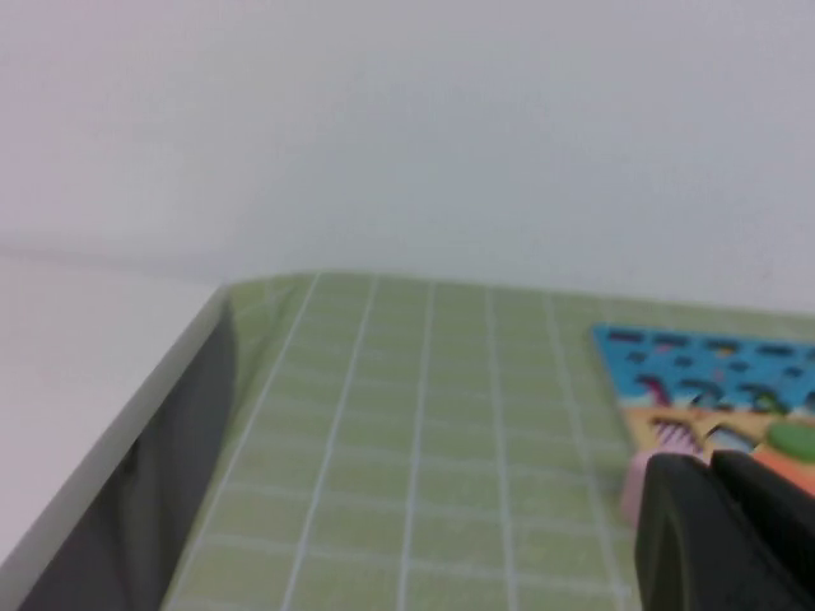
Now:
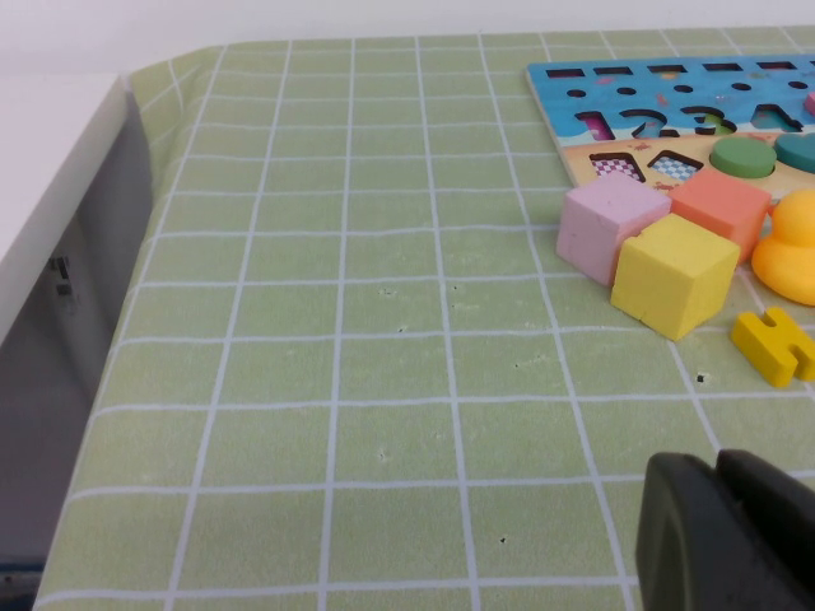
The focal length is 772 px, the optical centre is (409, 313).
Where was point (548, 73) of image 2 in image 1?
[610, 333]
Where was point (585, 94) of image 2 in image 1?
[645, 359]
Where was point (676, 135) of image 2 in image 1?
[732, 410]
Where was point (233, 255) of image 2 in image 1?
[310, 468]
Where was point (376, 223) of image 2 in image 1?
[445, 455]
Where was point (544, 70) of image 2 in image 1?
[607, 331]
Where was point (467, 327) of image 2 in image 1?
[529, 574]
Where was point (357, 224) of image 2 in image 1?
[427, 453]
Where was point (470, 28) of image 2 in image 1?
[539, 285]
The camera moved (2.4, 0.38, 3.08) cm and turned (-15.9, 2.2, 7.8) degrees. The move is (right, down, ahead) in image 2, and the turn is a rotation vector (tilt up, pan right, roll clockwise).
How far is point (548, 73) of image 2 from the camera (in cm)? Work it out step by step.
In image 1: (610, 333)
Lens distortion: small
With the camera's turn undone = (610, 333) rotated by (15.9, -2.2, -7.8) degrees = (571, 89)
Shift in x = 571 - 548 = 23 px
Pixels from centre = 571 - 409 = 162 px
Depth = (focal length * move right - pixels from centre * move ahead) / shift = (772 * 2.4 - 162 * 3.08) / 23 = (1852.8 - 498.96) / 23 = 1353.84 / 23 = 58.9 cm
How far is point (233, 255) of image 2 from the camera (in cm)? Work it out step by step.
In image 1: (310, 468)
Lens distortion: small
With the camera's turn undone = (310, 468) rotated by (15.9, -2.2, -7.8) degrees = (289, 266)
Shift in x = 289 - 233 = 56 px
Pixels from centre = 289 - 409 = -120 px
Depth = (focal length * move right - pixels from centre * move ahead) / shift = (772 * 2.4 - (-120) * 3.08) / 56 = (1852.8 - (-369.6)) / 56 = 2222.4 / 56 = 39.7 cm
